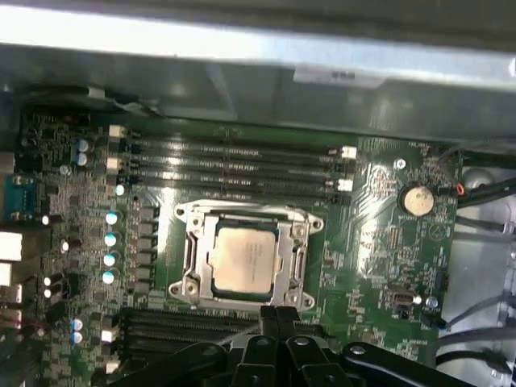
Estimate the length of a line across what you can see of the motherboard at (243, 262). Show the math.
Physical span ≈ 28.2 cm
Opposite edges: (51, 246), (447, 280)
Apparent span = √((447 - 51)² + (280 - 246)²) = 397 px
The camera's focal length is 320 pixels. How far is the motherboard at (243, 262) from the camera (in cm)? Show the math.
Distance = focal length × physical span / apparent span = 320 × 28.2 / 397 = 22.7 cm
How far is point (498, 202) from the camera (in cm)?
24.0
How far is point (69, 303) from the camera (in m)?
0.230
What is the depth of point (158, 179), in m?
0.222
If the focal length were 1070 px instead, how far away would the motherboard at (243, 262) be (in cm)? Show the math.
Distance = focal length × physical span / apparent span = 1070 × 28.2 / 397 = 76.0 cm
